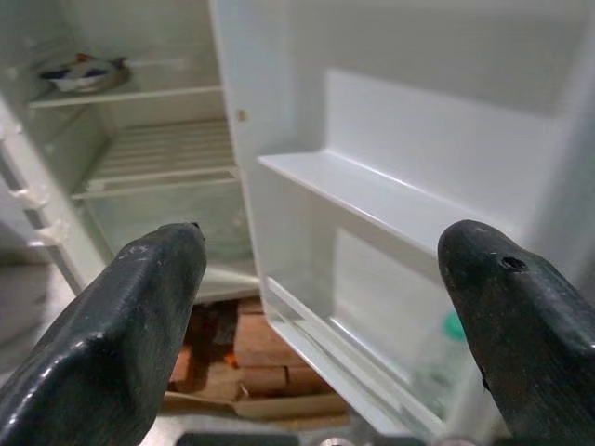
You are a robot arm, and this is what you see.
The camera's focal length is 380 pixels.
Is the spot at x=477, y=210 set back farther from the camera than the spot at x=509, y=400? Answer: yep
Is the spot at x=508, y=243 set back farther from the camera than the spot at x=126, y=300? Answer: yep
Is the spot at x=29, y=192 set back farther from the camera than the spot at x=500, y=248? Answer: yep
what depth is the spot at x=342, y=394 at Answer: 51.9 cm
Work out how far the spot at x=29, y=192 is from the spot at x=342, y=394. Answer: 59.4 cm
